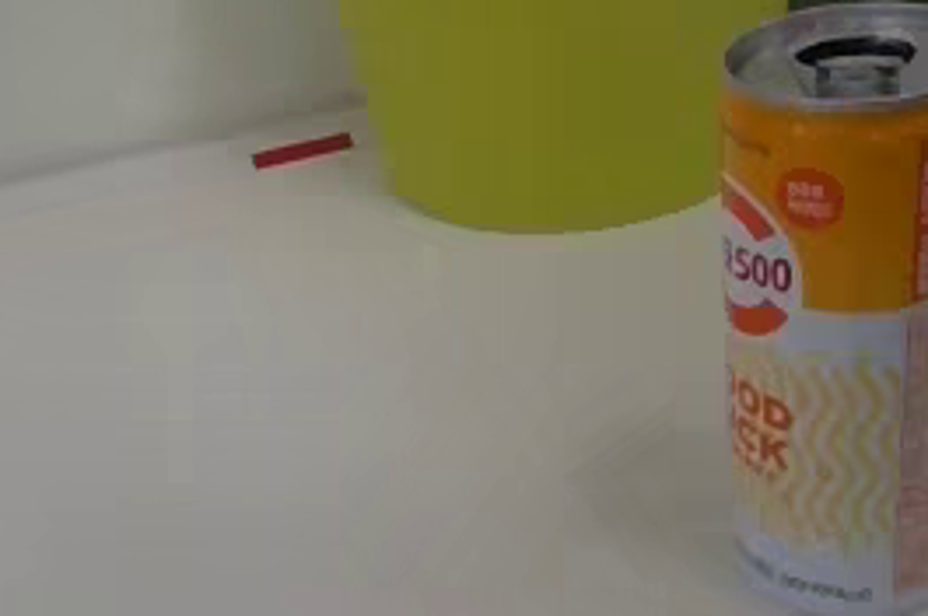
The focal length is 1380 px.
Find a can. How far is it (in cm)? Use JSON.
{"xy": [856, 313], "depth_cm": 27.3}
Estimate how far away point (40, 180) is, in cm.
65.3
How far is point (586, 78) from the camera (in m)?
0.471
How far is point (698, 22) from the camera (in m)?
0.467
